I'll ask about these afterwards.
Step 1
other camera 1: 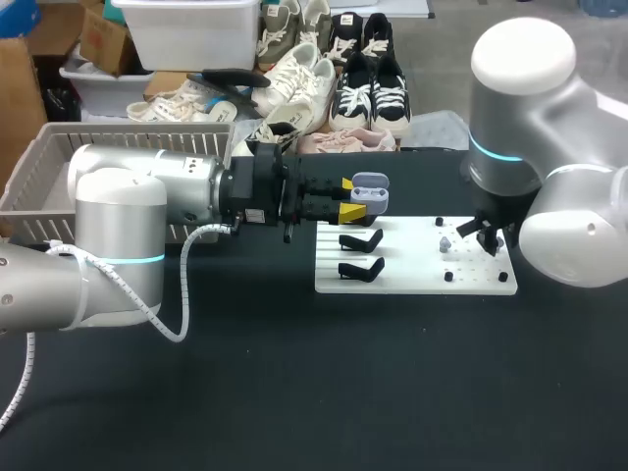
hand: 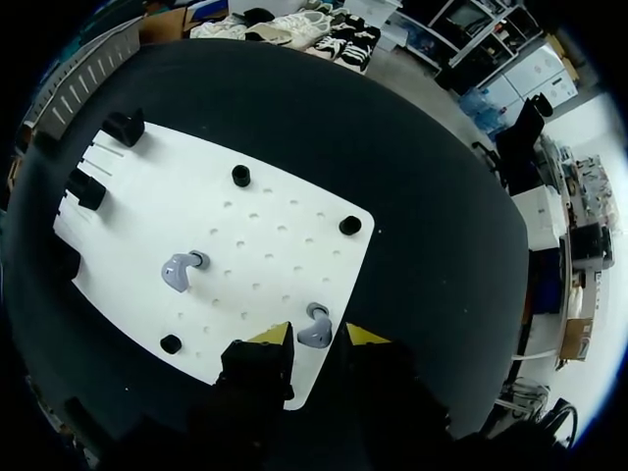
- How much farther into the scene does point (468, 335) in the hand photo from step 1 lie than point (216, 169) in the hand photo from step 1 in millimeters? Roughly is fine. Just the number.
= 49
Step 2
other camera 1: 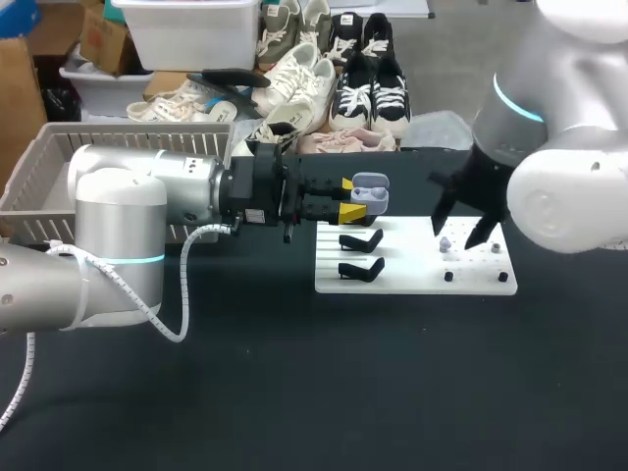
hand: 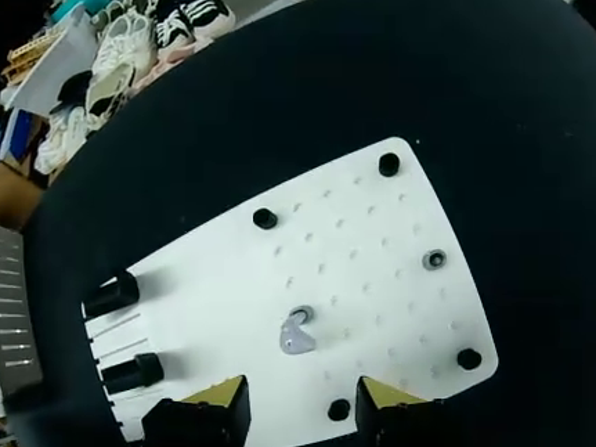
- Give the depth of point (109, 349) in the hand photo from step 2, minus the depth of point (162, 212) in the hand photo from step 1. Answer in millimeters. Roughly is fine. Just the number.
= 81
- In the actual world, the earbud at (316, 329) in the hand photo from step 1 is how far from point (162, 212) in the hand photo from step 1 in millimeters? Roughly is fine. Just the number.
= 126
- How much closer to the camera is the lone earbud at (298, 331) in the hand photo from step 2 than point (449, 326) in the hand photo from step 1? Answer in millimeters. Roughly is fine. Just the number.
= 37
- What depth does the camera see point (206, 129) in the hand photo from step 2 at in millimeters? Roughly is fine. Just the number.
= 222
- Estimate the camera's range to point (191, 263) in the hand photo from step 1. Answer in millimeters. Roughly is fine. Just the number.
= 97
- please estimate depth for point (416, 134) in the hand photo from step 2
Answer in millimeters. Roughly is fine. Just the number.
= 179
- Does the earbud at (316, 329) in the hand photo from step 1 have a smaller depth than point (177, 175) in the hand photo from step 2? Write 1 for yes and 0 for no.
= 1
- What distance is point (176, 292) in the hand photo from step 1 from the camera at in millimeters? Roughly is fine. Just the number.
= 108
